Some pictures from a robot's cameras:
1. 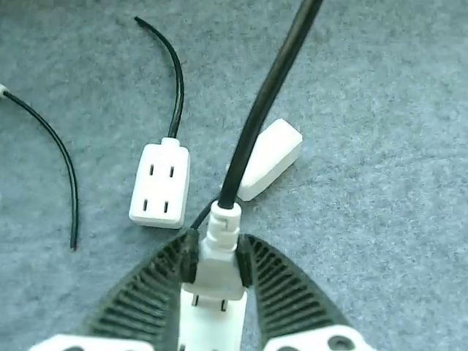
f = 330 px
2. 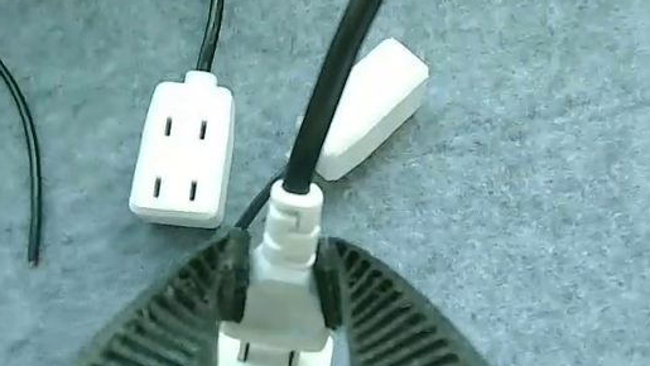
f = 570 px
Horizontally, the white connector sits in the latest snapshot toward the left.
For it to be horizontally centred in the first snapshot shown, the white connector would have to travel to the right.
